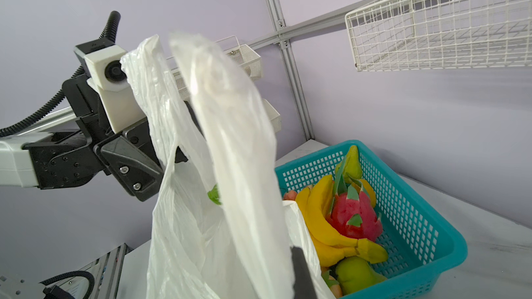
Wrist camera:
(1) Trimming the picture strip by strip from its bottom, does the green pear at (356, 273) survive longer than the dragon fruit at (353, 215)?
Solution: No
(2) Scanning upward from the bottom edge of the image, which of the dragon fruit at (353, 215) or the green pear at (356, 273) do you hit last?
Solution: The dragon fruit
